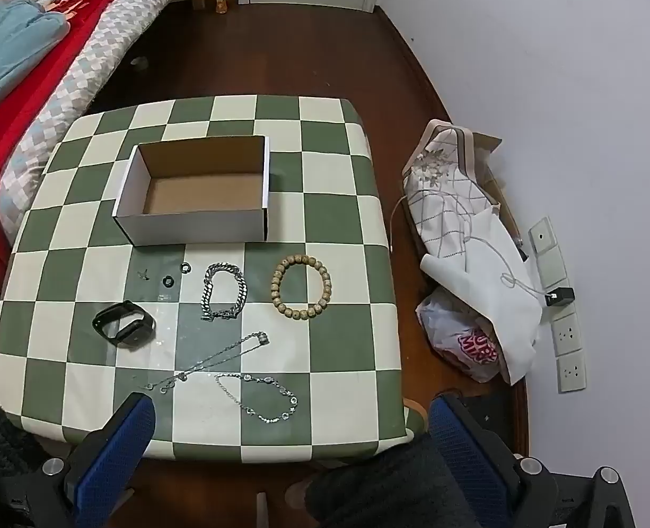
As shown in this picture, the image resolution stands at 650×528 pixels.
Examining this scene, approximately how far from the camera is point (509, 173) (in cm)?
87.1

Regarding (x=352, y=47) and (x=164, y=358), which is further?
(x=352, y=47)

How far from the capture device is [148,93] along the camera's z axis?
1.152m

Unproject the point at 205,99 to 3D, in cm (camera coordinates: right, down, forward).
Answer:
(-20.6, -30.6, 51.6)

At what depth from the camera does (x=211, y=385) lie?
1.048 feet

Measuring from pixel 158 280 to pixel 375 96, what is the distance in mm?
1296

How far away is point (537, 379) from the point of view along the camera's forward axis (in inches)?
27.89

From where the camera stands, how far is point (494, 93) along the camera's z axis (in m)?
0.888

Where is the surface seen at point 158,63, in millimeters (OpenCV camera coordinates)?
(-792, -1044, 1267)

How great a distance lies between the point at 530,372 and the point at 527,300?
0.247 m

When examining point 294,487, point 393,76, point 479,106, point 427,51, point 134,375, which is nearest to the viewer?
point 134,375

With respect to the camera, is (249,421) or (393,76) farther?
(393,76)

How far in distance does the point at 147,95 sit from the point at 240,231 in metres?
1.237

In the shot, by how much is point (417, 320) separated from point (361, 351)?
1.807ft

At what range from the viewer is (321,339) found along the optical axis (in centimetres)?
36.3

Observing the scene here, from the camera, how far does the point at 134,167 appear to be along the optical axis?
0.356 meters

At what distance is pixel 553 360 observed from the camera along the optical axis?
2.169 feet

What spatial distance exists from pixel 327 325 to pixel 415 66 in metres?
1.606

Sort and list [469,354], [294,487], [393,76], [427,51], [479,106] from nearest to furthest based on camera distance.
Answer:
1. [294,487]
2. [469,354]
3. [479,106]
4. [427,51]
5. [393,76]

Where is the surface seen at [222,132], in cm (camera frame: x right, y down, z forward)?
(-15.9, -21.7, 48.2)

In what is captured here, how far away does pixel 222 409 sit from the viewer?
1.018 ft

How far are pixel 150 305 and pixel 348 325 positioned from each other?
0.236 meters

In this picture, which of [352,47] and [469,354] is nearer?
[469,354]
